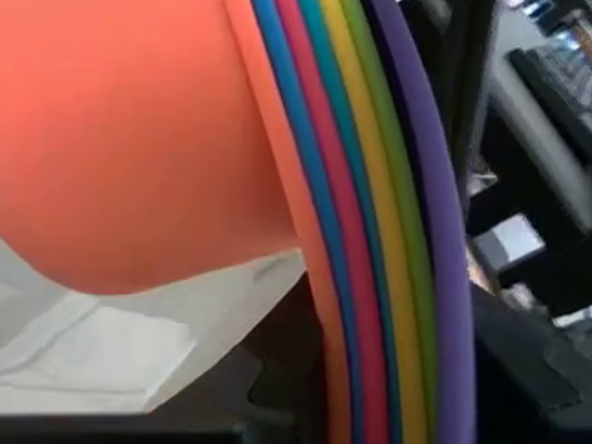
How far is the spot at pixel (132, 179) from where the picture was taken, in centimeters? 8.1 cm
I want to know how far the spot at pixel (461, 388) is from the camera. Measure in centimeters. 6.5 cm
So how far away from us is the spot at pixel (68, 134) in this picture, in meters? 0.078 m
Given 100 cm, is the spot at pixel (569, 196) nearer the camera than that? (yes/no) yes
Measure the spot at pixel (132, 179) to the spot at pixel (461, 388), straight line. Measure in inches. 2.0 in
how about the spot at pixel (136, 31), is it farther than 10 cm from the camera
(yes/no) no
